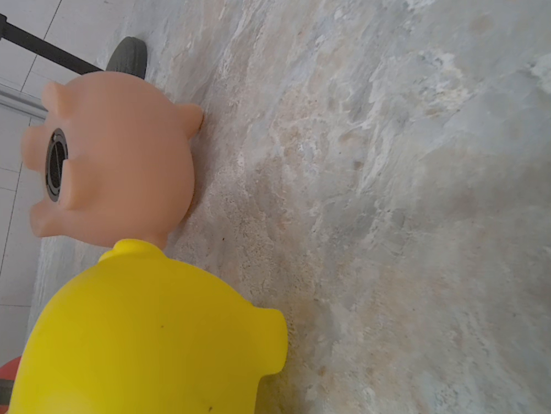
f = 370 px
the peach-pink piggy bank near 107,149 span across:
12.0 cm
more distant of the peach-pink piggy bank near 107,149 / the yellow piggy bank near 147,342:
The peach-pink piggy bank
